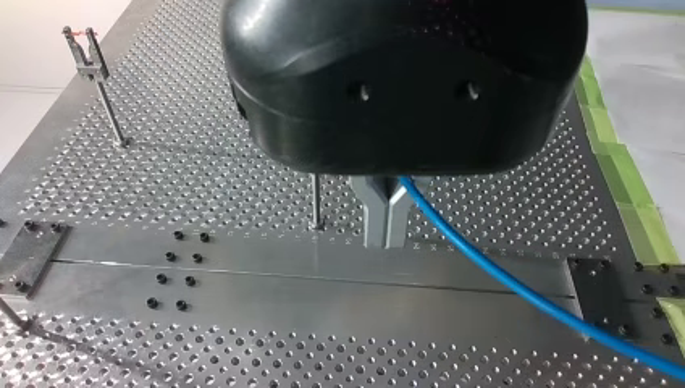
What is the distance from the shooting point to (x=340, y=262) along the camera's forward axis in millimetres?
556

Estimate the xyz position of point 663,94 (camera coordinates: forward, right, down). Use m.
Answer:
(0.795, 0.511, -0.178)

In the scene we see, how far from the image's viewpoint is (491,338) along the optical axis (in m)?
0.497

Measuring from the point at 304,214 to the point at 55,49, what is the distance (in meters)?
1.567

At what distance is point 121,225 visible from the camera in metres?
0.582

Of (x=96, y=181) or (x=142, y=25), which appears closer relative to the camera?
(x=96, y=181)

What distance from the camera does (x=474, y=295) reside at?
53.2 centimetres

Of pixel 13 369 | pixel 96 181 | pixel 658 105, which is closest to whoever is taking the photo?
pixel 13 369

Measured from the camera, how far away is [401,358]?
481 millimetres

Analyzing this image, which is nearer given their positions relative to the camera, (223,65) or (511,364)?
(511,364)

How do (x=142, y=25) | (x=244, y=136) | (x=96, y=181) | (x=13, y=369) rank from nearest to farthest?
(x=13, y=369) < (x=96, y=181) < (x=244, y=136) < (x=142, y=25)

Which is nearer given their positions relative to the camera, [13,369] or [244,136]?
[13,369]

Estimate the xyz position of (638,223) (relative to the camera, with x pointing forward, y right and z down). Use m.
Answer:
(0.605, 0.358, 0.023)

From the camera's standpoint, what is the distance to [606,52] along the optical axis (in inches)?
34.55

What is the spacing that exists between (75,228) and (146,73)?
1.053ft

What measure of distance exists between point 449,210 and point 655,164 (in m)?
0.312

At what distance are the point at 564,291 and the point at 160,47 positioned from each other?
28.80 inches

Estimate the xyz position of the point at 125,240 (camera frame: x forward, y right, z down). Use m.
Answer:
(0.568, -0.255, 0.040)

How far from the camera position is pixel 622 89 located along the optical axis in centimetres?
80.1

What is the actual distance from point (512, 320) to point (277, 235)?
0.277 m

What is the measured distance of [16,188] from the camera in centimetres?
61.6

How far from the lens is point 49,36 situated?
5.485 feet

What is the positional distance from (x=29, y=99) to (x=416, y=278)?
1.849 m
